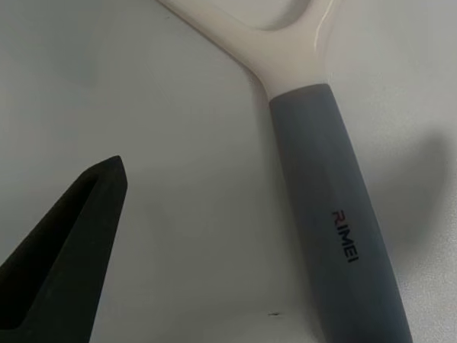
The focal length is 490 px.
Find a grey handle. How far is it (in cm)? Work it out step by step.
Position in the image: (345, 256)
Endpoints: (302, 249), (378, 228)
Apparent size = sqrt((378 - 302)^2 + (249 - 228)^2) = 79 px
Actual size ≈ 2.1 cm
Distance from the camera = focal length * actual size / apparent size = 490 * 2.1 / 79 = 13.0 cm
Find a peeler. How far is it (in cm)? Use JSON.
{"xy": [362, 321], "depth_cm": 12.7}
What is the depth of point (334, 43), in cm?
14.5
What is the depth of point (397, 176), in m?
0.147
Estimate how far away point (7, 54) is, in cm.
14.3
